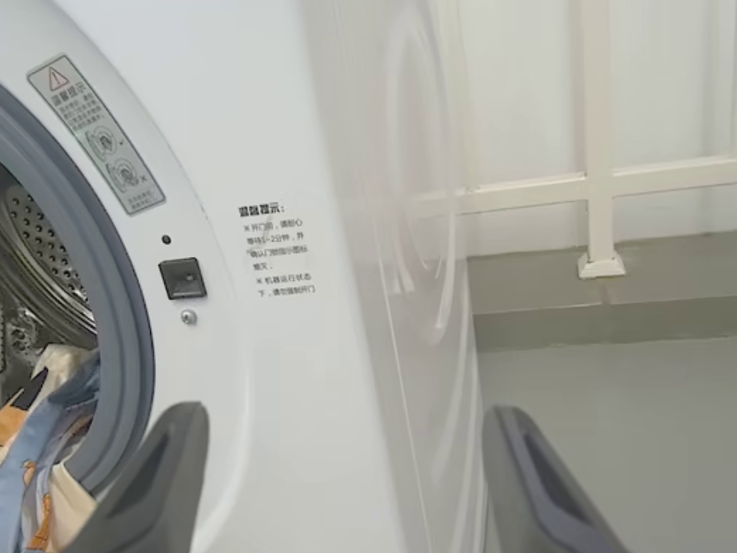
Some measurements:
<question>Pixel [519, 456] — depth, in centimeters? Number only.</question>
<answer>9.3</answer>
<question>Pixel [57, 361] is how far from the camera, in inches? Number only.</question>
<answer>21.5</answer>
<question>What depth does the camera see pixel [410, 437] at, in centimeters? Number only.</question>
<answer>41.8</answer>
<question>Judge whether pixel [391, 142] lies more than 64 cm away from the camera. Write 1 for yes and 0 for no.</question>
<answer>0</answer>
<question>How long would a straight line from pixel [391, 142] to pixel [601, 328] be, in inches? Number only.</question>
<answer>32.5</answer>
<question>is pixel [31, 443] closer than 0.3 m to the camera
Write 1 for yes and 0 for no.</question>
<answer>0</answer>
